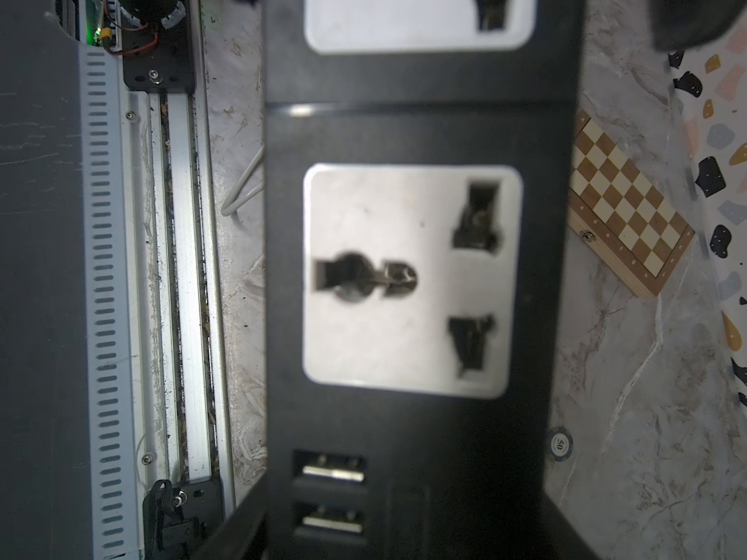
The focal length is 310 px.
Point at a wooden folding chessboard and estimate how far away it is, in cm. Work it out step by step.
Location: (621, 214)
Endpoints: (582, 236), (645, 177)
Size in the image = sqrt((645 - 582)^2 + (236 - 177)^2) = 86 px
Actual size: about 12.8 cm
Depth = focal length * actual size / size in the image = 310 * 12.8 / 86 = 46.1 cm
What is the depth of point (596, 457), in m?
0.422
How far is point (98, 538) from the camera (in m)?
0.313
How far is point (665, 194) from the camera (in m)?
0.493
